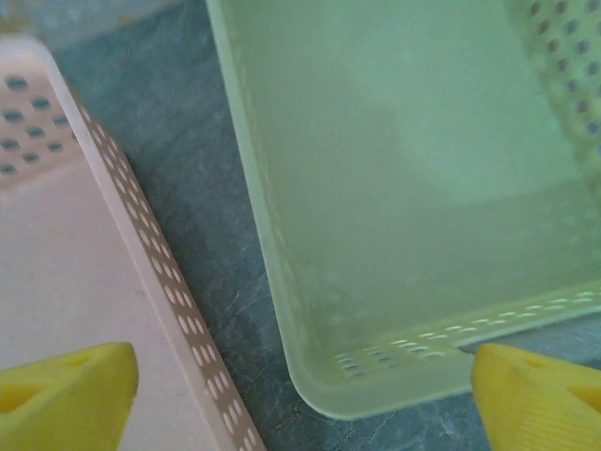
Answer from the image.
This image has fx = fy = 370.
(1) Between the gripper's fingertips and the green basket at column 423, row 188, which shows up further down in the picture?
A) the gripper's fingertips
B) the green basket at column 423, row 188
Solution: A) the gripper's fingertips
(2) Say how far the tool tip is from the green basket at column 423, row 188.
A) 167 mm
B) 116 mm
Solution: A) 167 mm
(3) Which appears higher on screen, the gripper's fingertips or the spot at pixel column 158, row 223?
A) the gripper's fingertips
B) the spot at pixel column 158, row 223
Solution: B) the spot at pixel column 158, row 223
